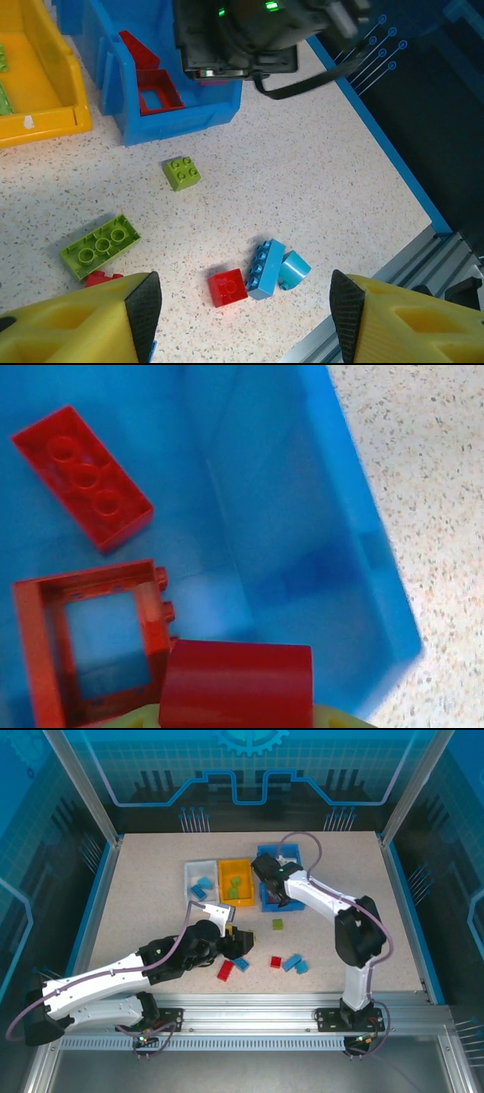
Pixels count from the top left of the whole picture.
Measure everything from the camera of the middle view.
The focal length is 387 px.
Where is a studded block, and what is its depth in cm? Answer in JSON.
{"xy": [82, 477], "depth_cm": 17.7}
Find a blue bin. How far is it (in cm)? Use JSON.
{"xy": [352, 571], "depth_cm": 11.5}
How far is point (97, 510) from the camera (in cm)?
17.4
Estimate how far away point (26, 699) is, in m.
0.177
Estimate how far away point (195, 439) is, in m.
0.215
